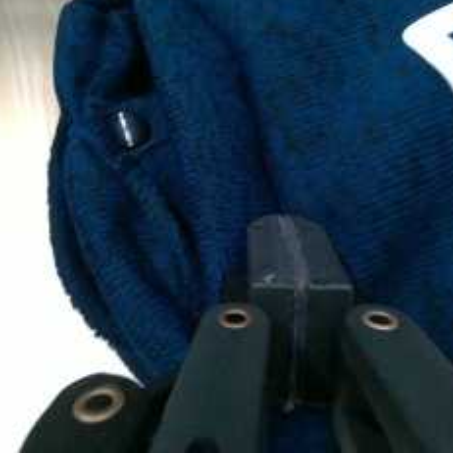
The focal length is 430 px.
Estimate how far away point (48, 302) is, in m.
0.15
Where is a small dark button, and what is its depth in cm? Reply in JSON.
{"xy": [128, 124], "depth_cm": 13.1}
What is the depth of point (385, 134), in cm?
12.6
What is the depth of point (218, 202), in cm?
11.0
